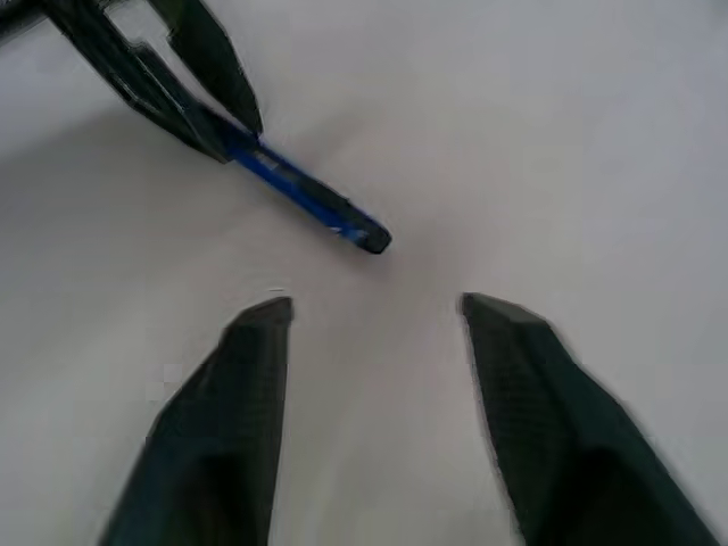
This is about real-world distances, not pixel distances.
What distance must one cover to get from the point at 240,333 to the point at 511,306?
5.2 cm

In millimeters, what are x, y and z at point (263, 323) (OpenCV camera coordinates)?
(-16, 9, 79)

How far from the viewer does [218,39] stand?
0.18 metres

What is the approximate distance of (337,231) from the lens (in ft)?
0.57

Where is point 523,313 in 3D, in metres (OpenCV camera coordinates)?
(0.031, 0.008, 0.082)

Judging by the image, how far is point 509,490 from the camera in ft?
0.25

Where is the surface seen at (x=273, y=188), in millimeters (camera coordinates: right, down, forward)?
(-36, -35, 191)

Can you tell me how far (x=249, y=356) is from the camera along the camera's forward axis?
0.231 feet

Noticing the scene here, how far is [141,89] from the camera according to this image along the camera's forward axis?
6.50 inches

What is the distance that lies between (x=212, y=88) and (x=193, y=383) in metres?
0.16

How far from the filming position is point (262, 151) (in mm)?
190

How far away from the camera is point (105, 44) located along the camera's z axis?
156 millimetres

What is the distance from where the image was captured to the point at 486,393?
8.8 cm

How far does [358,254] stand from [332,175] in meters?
0.04

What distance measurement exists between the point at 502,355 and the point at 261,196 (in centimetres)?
13.6

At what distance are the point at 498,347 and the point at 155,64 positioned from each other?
15.9cm

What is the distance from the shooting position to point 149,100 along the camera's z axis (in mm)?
168

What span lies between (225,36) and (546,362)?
0.581 feet
